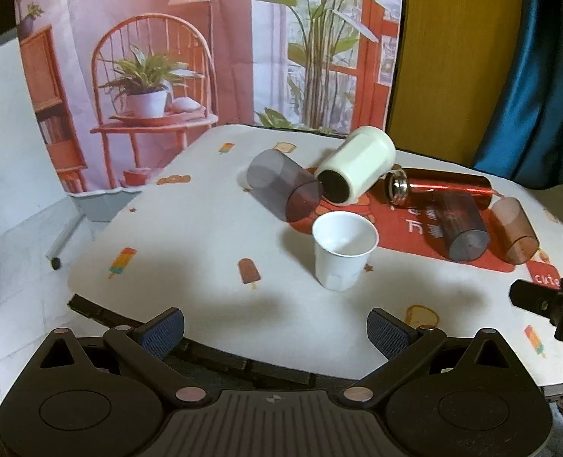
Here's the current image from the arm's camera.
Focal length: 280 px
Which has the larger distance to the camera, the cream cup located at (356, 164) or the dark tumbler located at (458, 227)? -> cream cup
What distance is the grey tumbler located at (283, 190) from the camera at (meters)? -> 0.36
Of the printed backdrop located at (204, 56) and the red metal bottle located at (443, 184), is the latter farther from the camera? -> no
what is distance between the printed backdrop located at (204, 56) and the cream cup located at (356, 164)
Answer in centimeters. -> 57
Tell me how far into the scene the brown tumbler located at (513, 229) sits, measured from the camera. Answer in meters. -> 0.32
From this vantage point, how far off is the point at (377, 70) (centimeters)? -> 67
